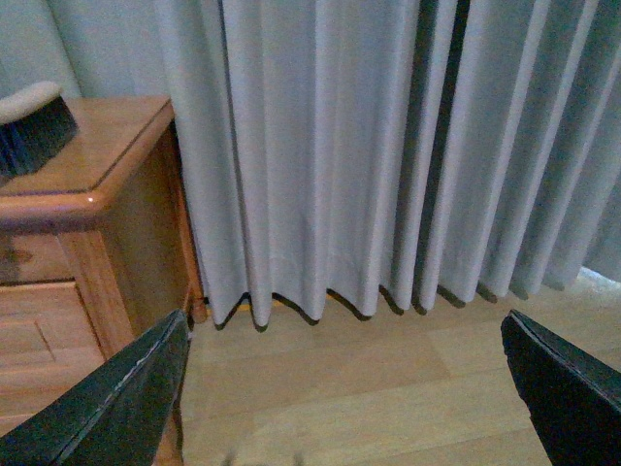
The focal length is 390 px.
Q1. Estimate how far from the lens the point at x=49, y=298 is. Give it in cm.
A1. 41.4 centimeters

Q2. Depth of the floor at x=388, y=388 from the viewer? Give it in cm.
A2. 77.8 centimeters

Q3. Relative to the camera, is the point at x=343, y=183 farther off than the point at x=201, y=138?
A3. Yep

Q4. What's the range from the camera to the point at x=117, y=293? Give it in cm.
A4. 41.2 centimeters

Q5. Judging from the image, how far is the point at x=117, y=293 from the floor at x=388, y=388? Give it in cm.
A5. 57.1 centimeters

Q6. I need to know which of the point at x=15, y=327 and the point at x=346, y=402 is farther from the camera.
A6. The point at x=346, y=402

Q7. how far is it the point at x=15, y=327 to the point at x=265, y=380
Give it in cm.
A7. 47.8 centimeters

